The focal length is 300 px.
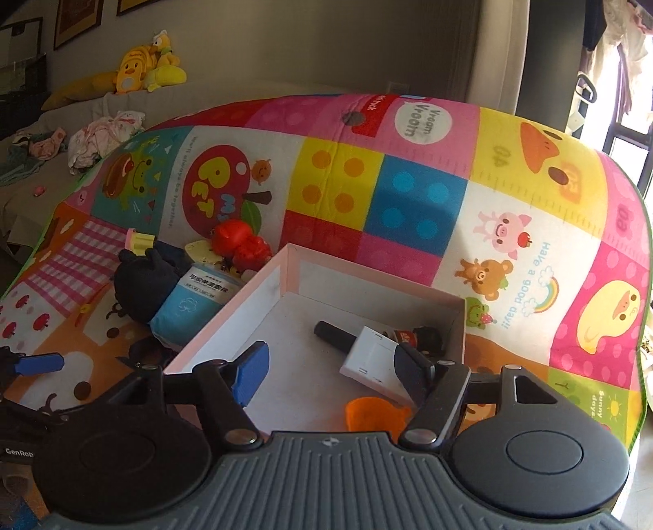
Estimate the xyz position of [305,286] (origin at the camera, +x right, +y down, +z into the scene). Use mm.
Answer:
(-29, 13, 345)

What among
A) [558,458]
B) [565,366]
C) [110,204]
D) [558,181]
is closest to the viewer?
[558,458]

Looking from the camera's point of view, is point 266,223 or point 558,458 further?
point 266,223

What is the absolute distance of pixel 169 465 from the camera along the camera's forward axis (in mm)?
43

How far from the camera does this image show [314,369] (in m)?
0.28

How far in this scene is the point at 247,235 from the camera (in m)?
0.36

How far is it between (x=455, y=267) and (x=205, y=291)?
0.28 m

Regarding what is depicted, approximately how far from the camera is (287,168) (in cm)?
35.7

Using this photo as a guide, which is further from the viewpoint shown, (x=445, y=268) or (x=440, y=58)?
(x=440, y=58)

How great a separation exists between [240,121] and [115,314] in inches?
12.22

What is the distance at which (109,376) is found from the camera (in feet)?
0.76

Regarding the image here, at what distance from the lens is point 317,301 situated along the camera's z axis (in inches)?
13.78

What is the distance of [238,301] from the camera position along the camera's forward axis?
257 millimetres

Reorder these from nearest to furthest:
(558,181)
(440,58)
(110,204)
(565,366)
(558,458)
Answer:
(558,458) → (558,181) → (565,366) → (110,204) → (440,58)

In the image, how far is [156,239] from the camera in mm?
420

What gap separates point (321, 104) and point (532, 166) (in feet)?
0.95

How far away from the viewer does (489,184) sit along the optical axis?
30.6cm

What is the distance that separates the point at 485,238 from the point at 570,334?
0.673 feet

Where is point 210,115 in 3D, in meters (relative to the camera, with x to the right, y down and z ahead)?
(-0.194, -0.255, 0.410)

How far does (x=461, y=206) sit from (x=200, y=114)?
433 millimetres

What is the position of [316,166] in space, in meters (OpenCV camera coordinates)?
(-0.018, -0.131, 0.349)

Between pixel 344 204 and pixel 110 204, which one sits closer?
pixel 344 204

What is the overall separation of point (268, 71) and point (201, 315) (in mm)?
1153
